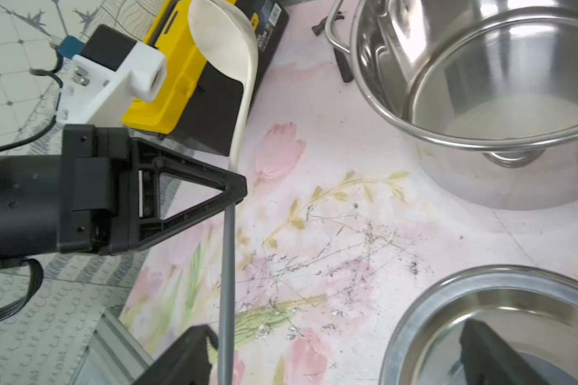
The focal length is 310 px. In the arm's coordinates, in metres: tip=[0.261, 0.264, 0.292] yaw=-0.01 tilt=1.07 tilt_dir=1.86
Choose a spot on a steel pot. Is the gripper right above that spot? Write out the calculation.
Steel pot: at (550, 10)
Where the gripper would land: (468, 354)
Error right in the image ≈ 0.169 m
Error up in the image ≈ 0.336 m
Image right, in the arm's axes = (cos(yaw), sin(yaw)) = (cos(-0.01), sin(-0.01)) = (1.000, -0.010)
Image up, in the arm's axes = (-sin(yaw), cos(yaw)) = (0.010, 1.000)
Move = error right × image right + error up × image up = 0.169 × (1.000, -0.010) + 0.336 × (0.010, 1.000) = (0.172, 0.334) m
Target = tip + move = (0.261, 0.264) + (0.172, 0.334) = (0.433, 0.598) m
Length of the move = √(0.172² + 0.334²) = 0.376 m
Lined up (within 0.02 m)? 0.376 ≥ 0.02, so no
